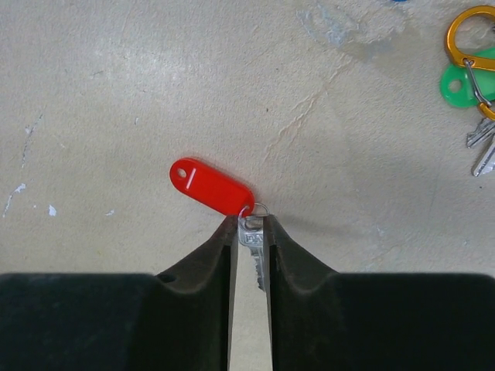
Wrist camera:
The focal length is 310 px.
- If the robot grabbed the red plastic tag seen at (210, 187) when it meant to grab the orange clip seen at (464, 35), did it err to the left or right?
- left
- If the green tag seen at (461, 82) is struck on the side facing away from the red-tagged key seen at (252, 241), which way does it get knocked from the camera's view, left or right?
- left
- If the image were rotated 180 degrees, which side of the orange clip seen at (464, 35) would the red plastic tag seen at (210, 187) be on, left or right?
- right
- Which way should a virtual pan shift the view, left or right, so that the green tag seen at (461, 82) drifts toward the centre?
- right
